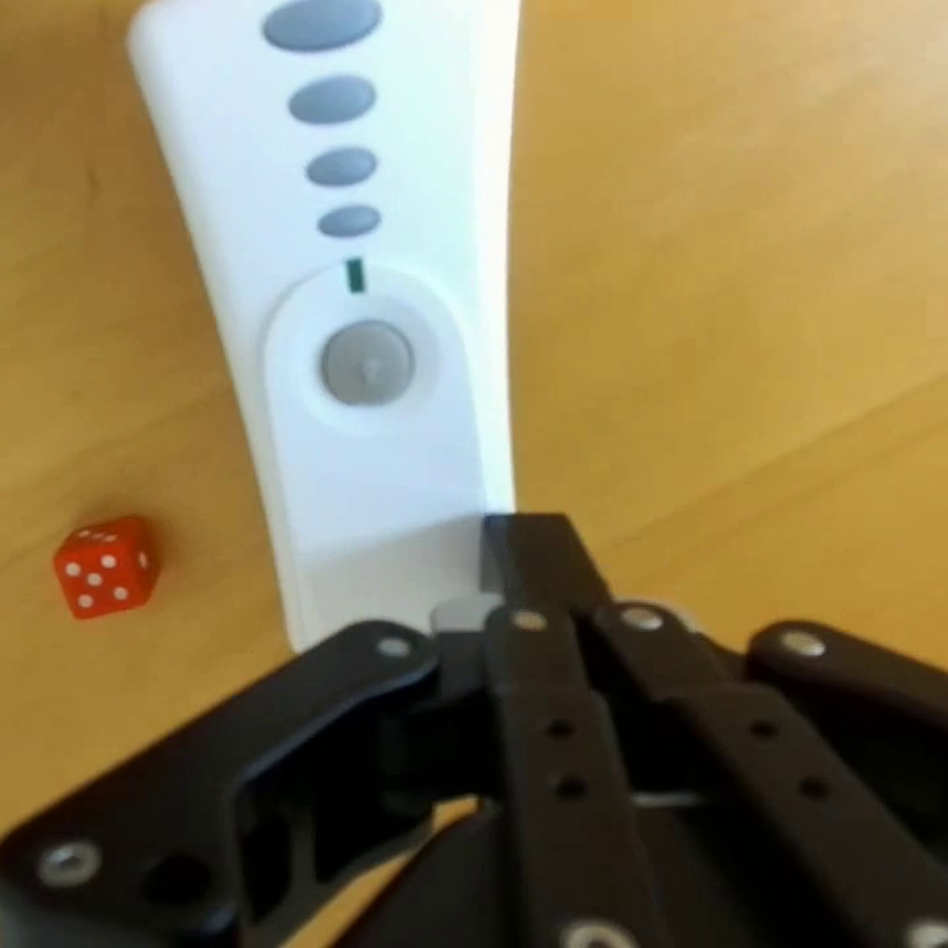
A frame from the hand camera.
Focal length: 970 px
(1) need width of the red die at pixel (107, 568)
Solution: 2.0cm
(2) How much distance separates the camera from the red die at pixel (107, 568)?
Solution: Approximately 19.7cm.
